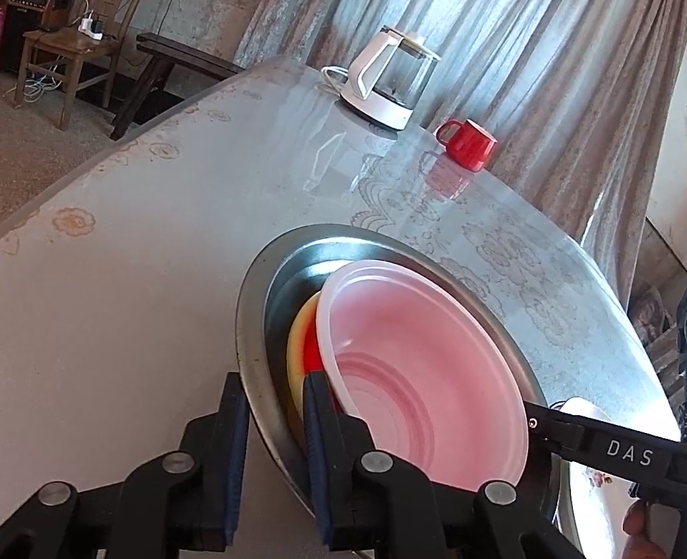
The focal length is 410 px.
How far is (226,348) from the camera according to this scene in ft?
0.640

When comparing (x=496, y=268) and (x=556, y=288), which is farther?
(x=556, y=288)

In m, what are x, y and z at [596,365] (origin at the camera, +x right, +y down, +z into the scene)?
(0.351, 0.115, 0.468)

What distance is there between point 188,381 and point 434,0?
6.374ft

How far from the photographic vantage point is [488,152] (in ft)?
2.569

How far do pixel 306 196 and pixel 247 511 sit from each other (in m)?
0.270

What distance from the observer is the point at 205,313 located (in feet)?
0.668

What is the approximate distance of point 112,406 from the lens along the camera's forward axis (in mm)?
141

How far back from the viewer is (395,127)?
685mm

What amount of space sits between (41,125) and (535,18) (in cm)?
241.1

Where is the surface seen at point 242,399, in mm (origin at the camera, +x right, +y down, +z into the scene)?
(-26, 32, 103)

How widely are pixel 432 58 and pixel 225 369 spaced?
25.70 inches

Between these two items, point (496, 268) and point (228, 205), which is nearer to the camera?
point (228, 205)

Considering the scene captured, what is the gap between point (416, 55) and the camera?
61.9 centimetres

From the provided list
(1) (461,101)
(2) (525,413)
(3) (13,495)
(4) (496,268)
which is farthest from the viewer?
(1) (461,101)

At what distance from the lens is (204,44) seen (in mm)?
1756

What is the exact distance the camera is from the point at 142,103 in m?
1.684

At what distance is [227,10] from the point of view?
164.1cm

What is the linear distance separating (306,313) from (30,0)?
2574mm

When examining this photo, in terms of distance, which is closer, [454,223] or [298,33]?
[454,223]

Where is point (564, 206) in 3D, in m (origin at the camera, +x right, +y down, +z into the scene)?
(1.112, -0.348, 1.784)

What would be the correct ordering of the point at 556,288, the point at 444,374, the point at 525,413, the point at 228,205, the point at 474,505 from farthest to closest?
the point at 556,288, the point at 228,205, the point at 444,374, the point at 525,413, the point at 474,505

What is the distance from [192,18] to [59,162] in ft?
3.354
